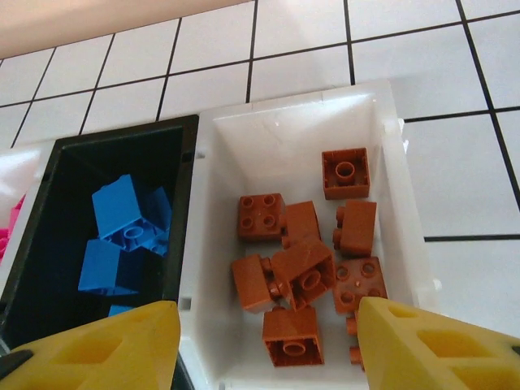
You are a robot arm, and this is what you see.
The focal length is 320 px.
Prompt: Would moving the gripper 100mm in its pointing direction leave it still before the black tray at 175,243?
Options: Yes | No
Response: No

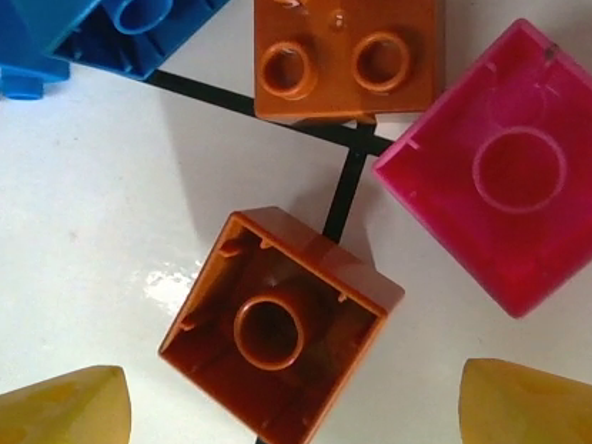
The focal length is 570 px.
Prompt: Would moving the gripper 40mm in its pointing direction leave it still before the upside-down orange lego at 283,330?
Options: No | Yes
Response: No

